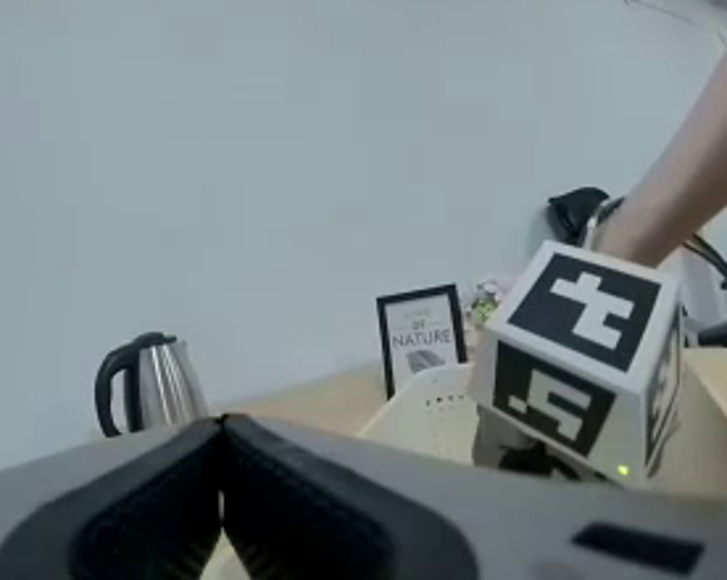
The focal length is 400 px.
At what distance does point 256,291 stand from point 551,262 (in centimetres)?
88.3

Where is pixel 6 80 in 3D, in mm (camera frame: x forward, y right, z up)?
(658, -900, 551)

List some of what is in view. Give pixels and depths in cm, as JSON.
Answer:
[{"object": "steel kettle", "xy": [154, 383], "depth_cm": 62.8}]

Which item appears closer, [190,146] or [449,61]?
[190,146]

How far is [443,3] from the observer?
1354 millimetres

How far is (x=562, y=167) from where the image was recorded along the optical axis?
157.8cm

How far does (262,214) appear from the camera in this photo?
39.63 inches

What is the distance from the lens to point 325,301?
3.580 feet

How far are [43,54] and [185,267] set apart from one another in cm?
73.6

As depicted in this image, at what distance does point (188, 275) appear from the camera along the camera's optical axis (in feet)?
3.01

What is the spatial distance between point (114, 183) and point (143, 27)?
1.590 feet

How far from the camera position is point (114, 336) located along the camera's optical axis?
0.83 m

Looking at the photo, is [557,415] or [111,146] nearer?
[557,415]

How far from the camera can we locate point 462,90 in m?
1.35

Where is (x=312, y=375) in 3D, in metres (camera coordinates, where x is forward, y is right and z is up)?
(1.076, -0.129, -0.229)

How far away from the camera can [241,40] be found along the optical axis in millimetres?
979

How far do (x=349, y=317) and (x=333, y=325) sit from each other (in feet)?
0.17

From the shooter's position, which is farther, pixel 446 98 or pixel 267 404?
pixel 446 98
